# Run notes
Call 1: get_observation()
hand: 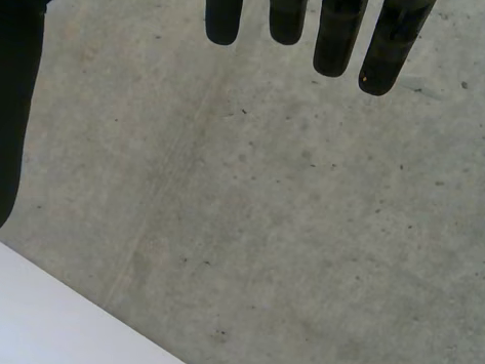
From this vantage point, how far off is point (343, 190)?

65 centimeters

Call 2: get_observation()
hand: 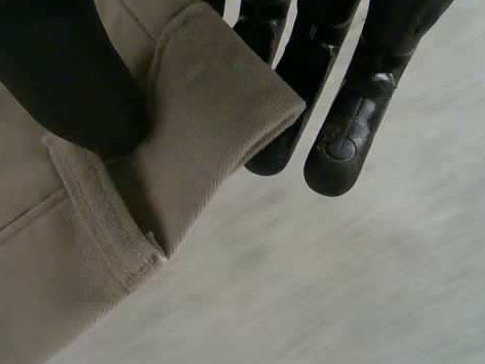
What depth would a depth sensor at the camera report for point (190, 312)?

54 centimeters

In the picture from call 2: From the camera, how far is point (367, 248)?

55 centimeters

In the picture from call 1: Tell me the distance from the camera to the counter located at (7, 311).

56 centimeters

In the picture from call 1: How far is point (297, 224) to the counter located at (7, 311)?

46 centimeters

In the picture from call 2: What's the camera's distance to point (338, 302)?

54 centimeters

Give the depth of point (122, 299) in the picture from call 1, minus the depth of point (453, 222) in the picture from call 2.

14 centimeters

